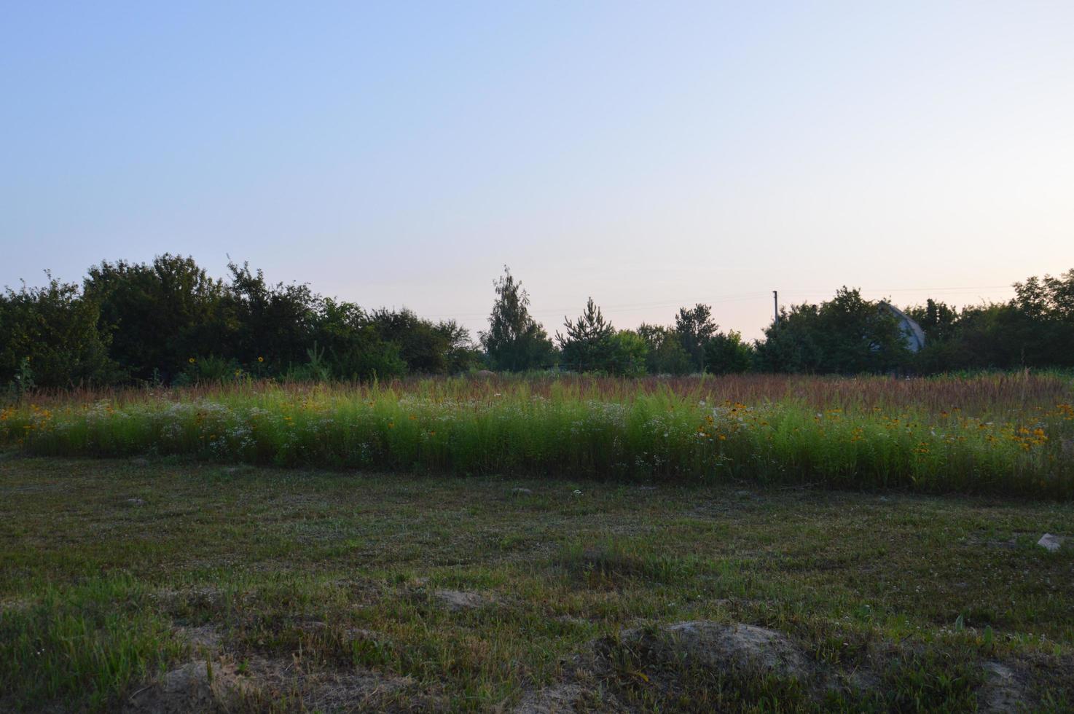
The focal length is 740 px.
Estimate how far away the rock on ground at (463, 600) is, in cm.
376.4
